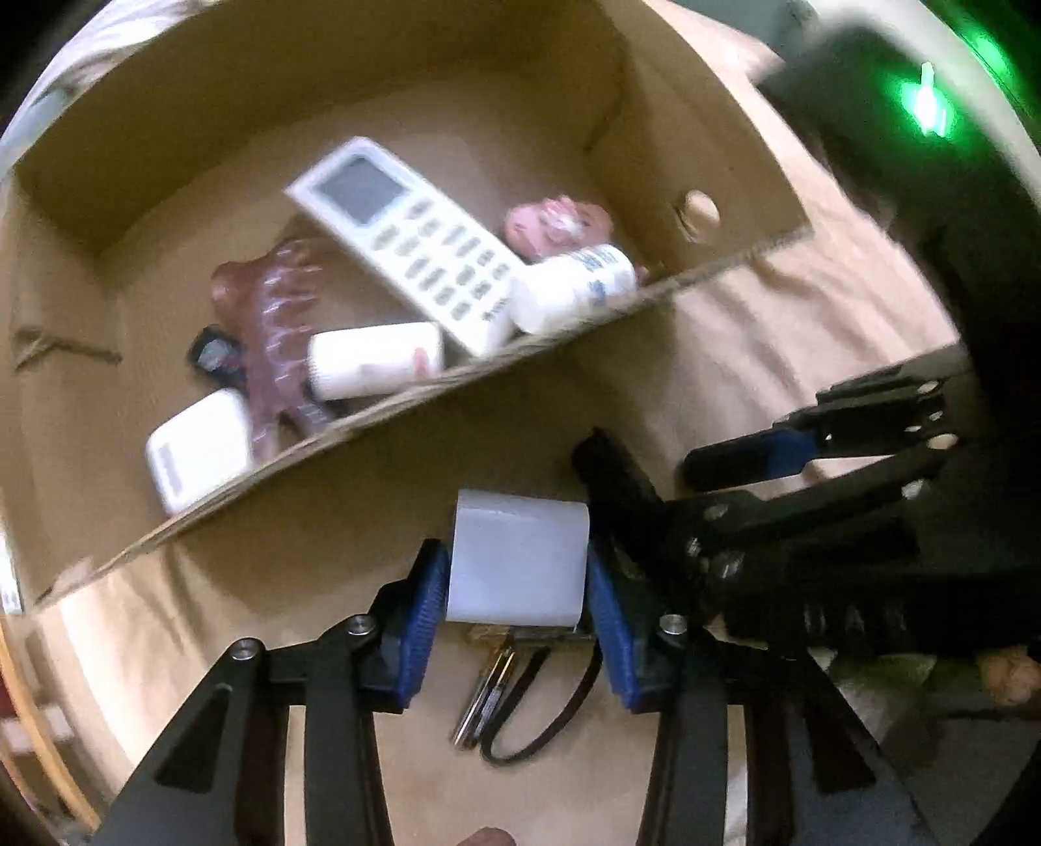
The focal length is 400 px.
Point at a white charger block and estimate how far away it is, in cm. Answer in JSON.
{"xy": [518, 550], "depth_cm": 10.9}
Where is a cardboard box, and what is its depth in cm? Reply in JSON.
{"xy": [479, 112], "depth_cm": 15.7}
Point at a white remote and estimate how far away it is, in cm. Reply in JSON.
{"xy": [406, 230], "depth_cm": 13.2}
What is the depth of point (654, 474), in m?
0.147
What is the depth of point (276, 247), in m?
0.136
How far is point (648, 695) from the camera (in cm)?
6.1
